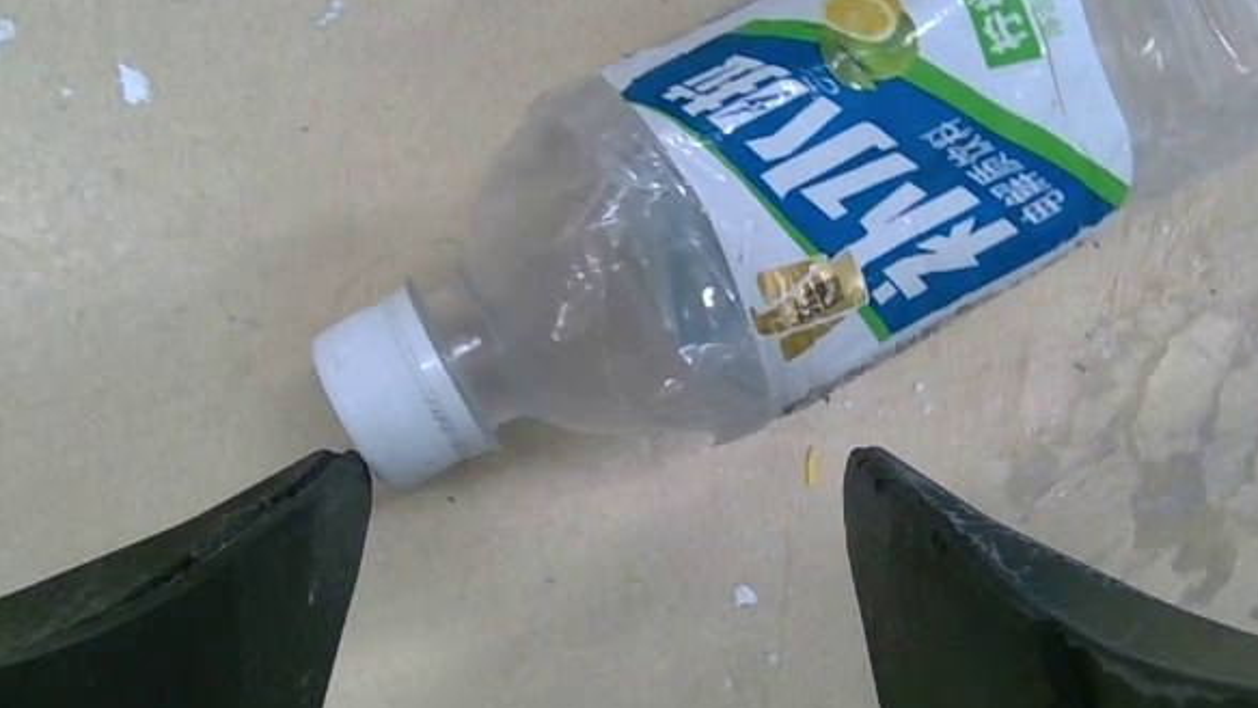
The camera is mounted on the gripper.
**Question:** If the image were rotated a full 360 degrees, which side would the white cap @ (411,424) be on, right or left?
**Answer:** left

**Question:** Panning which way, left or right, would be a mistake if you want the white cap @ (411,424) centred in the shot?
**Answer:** right

